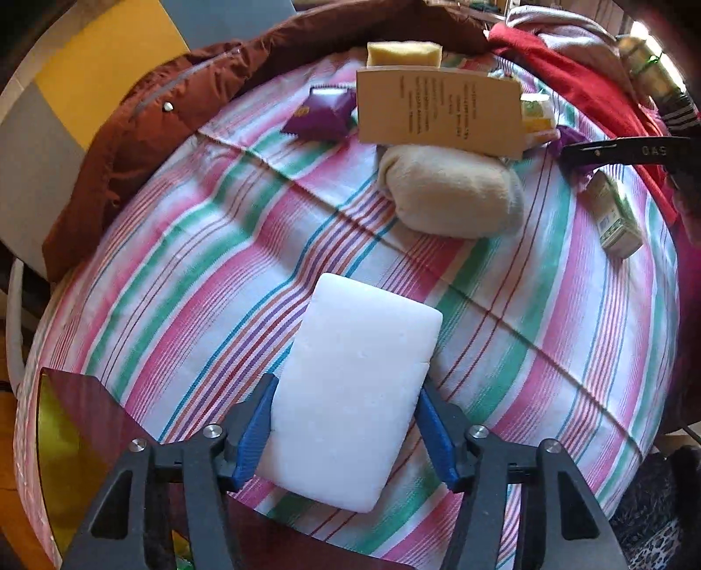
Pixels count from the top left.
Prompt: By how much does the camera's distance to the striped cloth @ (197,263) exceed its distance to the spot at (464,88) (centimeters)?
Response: 5.9 cm.

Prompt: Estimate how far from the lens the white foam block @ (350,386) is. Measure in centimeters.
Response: 10.5 cm.

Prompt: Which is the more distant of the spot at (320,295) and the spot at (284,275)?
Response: The spot at (284,275).

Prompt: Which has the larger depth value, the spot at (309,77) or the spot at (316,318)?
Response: The spot at (309,77).

